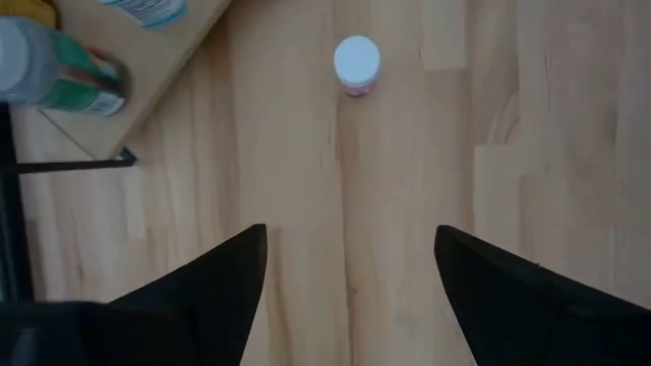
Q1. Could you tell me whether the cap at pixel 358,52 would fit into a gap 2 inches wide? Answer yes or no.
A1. Yes.

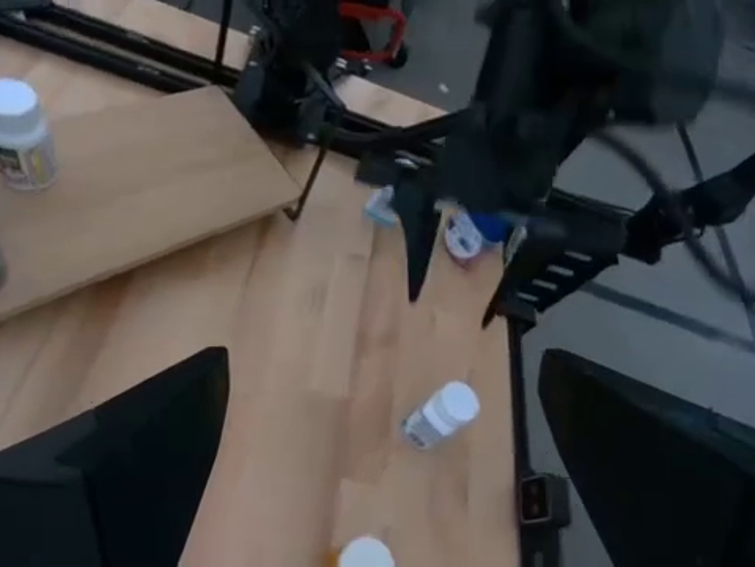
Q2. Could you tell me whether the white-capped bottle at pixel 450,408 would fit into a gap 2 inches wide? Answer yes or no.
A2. Yes.

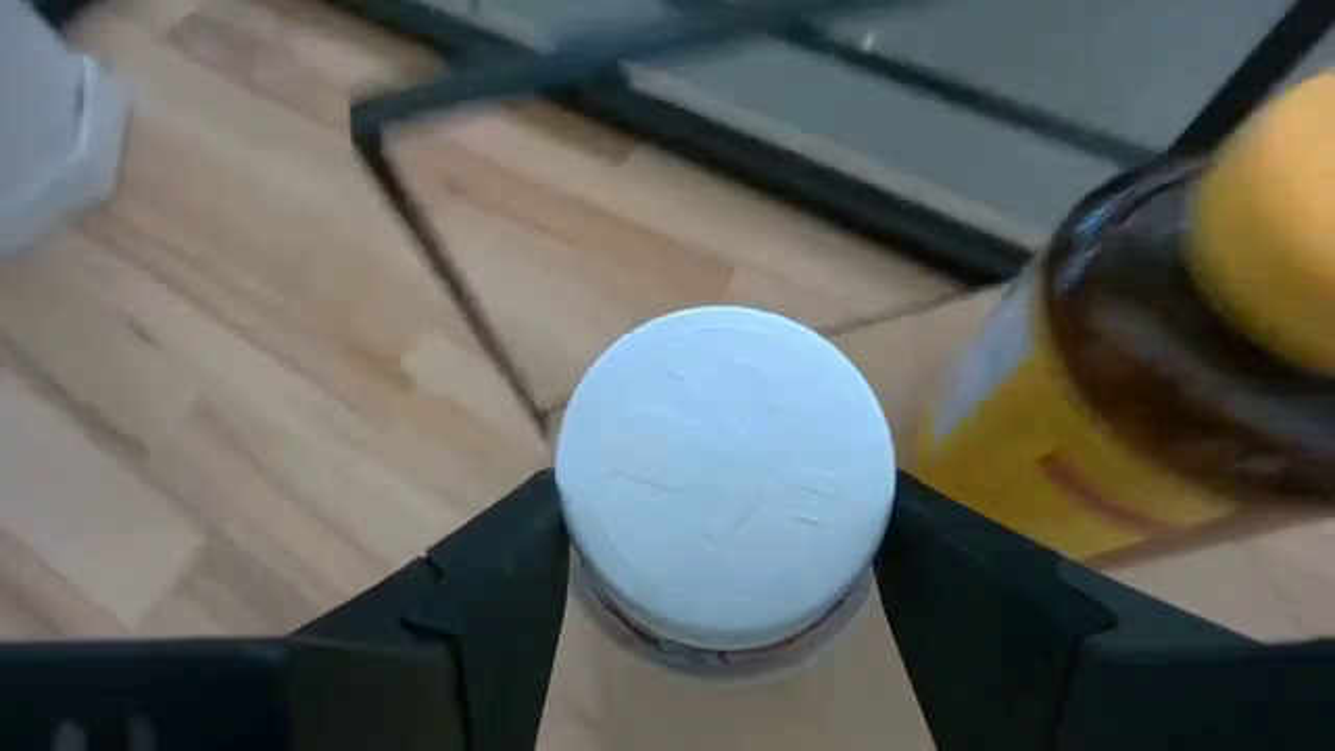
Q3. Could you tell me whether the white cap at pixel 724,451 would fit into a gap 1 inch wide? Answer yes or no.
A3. No.

